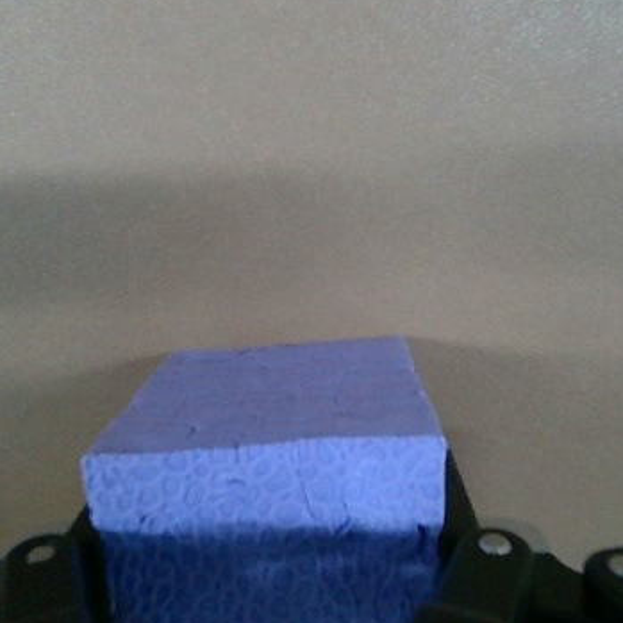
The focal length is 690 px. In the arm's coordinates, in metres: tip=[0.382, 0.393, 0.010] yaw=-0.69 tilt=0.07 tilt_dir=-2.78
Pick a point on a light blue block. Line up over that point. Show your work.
Light blue block: pixel (265, 461)
Where the gripper would land: (286, 471)
Gap right in the picture ~ 0.001 m
Gap up in the picture ~ 0.027 m
Picture right, in the arm's axes = (cos(yaw), sin(yaw)) = (cos(-0.69), sin(-0.69)) = (0.771, -0.637)
Picture up, in the arm's axes = (-sin(yaw), cos(yaw)) = (0.637, 0.771)
Move = gap right * picture right + gap up * picture up = 0.001 * (0.771, -0.637) + 0.027 * (0.637, 0.771) = (0.018, 0.020) m
New position = tip + move = (0.382, 0.393) + (0.018, 0.020) = (0.400, 0.413) m
Distance to move = sqrt(0.018**2 + 0.020**2) = 0.027 m
Already lined up (within 0.02 m)? 0.027 >= 0.02, so no
